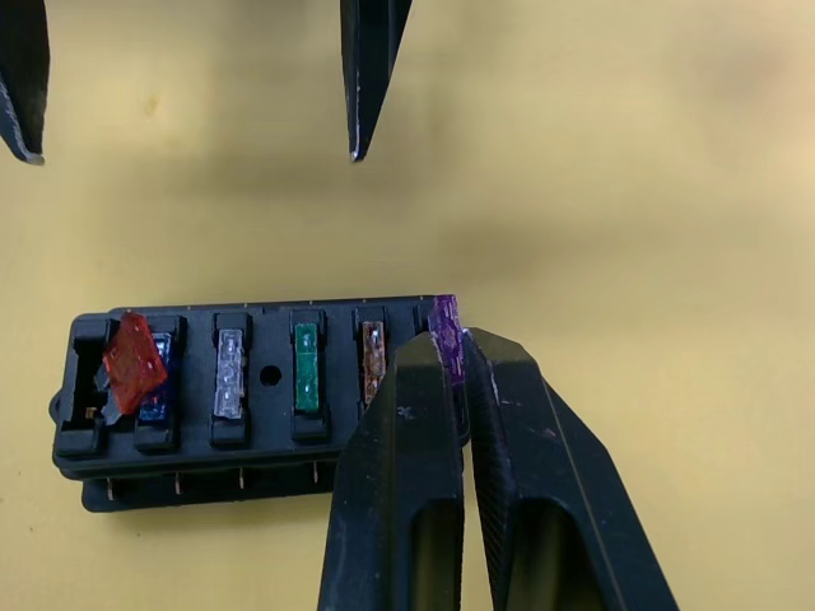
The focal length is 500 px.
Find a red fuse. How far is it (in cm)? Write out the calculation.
Position in the image: (131, 360)
Edges: (119, 323), (144, 398)
Size in pixels = sqrt((144 - 119)^2 + (398 - 323)^2) = 79 px
Real size ≈ 1.7 cm
Distance from the camera = focal length * real size / size in pixels = 500 * 1.7 / 79 = 10.8 cm
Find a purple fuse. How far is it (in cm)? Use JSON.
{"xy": [446, 330], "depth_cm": 10.4}
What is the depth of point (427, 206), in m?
0.17
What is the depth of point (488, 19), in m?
0.20
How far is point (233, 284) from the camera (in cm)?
14.9
